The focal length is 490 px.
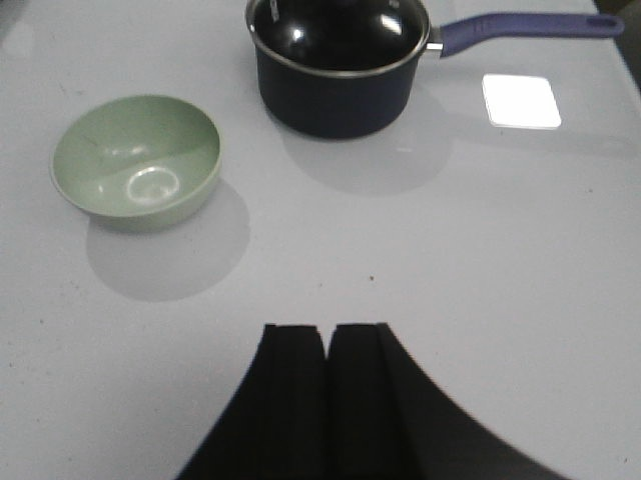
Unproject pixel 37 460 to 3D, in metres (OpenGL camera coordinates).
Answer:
(-0.183, -0.152, -0.325)

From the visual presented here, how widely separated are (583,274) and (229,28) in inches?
18.18

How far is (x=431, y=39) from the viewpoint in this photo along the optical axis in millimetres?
471

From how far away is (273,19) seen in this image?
46.3cm

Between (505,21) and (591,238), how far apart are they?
21.2cm

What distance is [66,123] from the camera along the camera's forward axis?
0.49 m

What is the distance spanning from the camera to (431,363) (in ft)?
1.23

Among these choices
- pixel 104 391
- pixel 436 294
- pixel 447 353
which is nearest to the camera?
pixel 104 391

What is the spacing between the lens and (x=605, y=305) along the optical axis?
408 mm

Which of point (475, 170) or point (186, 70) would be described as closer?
point (475, 170)

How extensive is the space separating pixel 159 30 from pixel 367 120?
0.933ft

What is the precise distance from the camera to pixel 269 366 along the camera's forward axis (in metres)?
0.10

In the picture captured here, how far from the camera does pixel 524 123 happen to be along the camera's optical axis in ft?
1.72

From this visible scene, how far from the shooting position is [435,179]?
18.67 inches

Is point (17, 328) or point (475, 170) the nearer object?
point (17, 328)

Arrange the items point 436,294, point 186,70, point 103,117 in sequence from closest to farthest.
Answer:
1. point 436,294
2. point 103,117
3. point 186,70

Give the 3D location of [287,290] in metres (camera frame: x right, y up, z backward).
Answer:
(-0.024, -0.051, -0.401)

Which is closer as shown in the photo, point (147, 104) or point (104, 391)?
point (104, 391)

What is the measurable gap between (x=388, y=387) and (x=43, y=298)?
0.38 metres

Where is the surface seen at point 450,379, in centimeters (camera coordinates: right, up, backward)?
(9.9, -11.2, -36.7)

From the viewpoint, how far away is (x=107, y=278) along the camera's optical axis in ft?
1.31

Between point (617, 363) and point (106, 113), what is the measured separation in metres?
0.47
